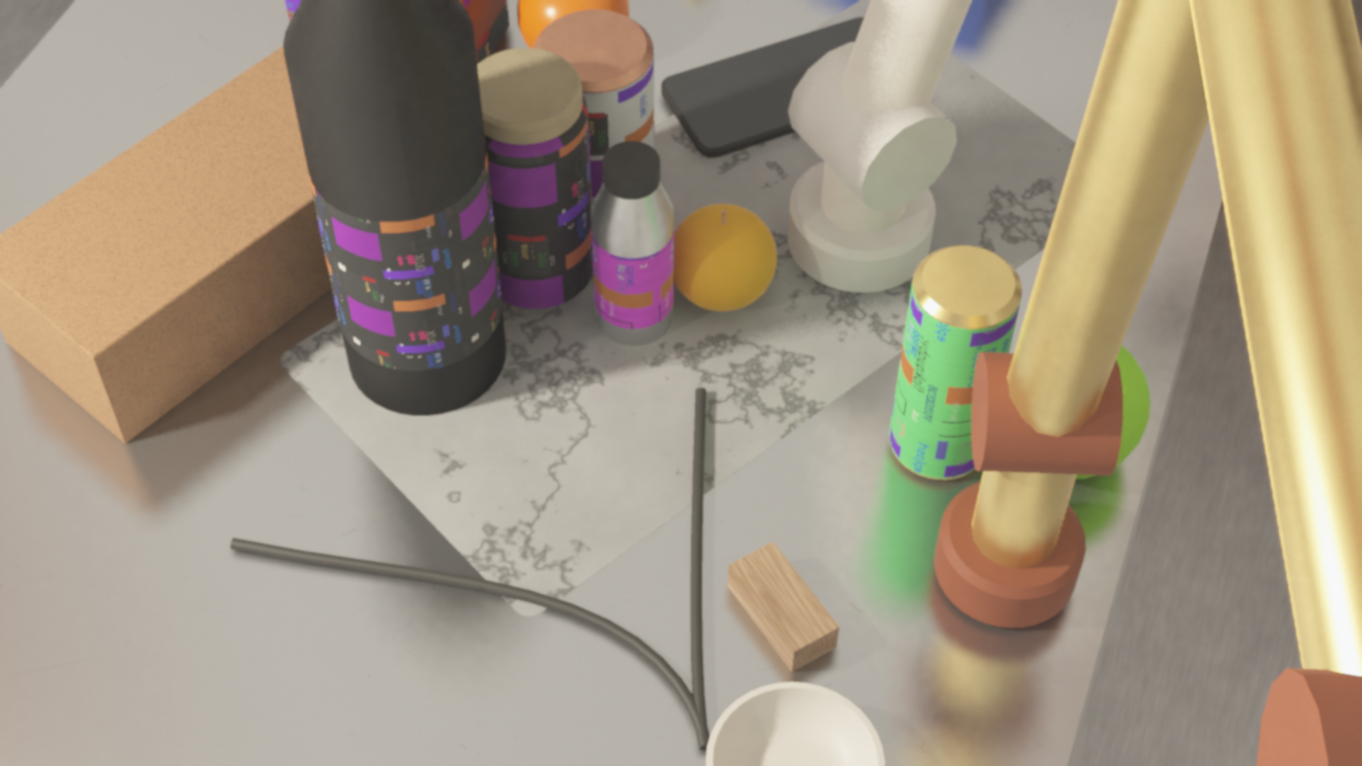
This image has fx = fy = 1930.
Check whether the width of the block at (x=782, y=606) is under 7 centimetres.
yes
Between the can at (x=946, y=355) and the block at (x=782, y=606), what's the distance in cm? No need to be exact. Leave out the unit.
15
Okay, and how long is the block at (x=782, y=606) in cm? No need to be exact. Leave out the unit.
6
Estimate depth: the jar at (x=538, y=175). Use cm. No need to be exact. Leave out the unit.
100
What's the depth to the can at (x=946, y=355) in cm? No need to be exact. Leave out the unit.
94
